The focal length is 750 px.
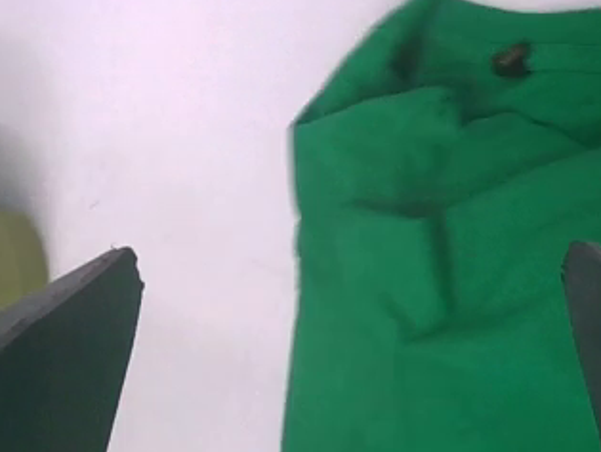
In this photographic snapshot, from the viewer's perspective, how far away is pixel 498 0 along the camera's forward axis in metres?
0.322

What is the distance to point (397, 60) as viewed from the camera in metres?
0.346

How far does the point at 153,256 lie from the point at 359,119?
0.592 ft

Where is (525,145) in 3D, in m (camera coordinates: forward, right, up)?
(0.308, 0.096, 0.034)

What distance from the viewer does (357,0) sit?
0.369m

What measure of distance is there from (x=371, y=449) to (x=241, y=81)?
0.209 m

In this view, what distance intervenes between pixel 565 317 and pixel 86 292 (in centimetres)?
22.3

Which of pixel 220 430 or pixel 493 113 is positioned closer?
pixel 493 113

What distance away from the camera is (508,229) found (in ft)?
1.007

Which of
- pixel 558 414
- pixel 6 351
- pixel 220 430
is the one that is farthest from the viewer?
pixel 220 430

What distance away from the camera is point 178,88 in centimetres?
45.2

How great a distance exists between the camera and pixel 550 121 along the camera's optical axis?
0.304 metres

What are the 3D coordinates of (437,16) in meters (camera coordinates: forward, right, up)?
(0.336, 0.064, 0.098)

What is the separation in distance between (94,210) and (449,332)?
0.898 ft

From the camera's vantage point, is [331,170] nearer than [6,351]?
No

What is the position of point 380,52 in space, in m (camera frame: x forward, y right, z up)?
(0.348, 0.039, 0.083)

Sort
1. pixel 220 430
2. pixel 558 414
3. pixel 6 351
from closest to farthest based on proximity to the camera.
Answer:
pixel 6 351 < pixel 558 414 < pixel 220 430

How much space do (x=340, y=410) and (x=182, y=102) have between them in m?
0.206

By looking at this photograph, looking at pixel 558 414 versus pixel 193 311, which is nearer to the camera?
pixel 558 414

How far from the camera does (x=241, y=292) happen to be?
0.421m

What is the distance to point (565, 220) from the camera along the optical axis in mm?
293

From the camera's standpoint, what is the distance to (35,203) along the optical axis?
1.788ft

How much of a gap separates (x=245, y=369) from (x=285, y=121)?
13.8 centimetres
